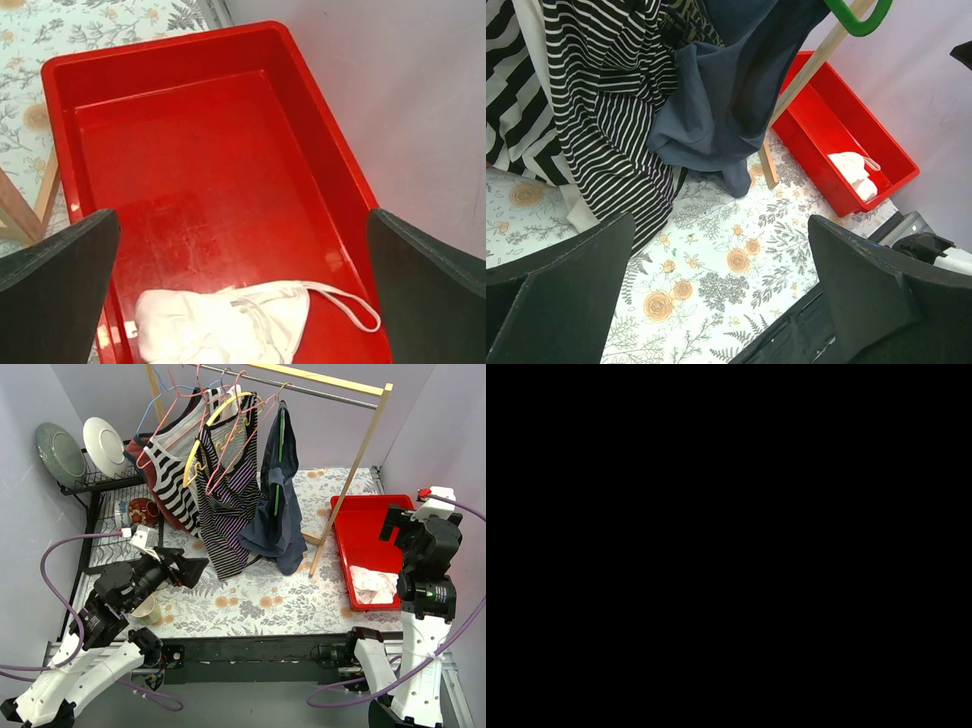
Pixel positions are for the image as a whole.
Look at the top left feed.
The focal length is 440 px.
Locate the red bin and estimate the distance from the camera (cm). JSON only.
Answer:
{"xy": [224, 159], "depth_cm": 53.9}

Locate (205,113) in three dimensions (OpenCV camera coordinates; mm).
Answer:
(-47, -88, 563)

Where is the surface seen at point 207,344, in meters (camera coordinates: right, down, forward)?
(-0.033, 0.148, 0.409)

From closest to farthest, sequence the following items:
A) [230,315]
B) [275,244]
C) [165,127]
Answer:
1. [230,315]
2. [275,244]
3. [165,127]

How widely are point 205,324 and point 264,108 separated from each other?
0.285 meters

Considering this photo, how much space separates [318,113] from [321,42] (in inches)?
3.11

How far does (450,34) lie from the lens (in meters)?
0.323

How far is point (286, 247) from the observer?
0.506 metres

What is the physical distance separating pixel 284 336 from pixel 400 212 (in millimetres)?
166

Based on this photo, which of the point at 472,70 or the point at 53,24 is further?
the point at 53,24

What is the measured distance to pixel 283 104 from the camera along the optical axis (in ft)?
1.895

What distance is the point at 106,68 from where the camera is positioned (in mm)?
503

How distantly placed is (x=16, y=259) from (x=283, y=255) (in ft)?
1.373

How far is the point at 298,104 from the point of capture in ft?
1.782

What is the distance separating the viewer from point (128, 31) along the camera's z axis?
609 millimetres

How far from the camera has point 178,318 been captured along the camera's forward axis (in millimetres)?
426

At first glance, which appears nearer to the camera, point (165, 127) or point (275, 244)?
point (275, 244)

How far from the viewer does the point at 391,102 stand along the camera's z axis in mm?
406
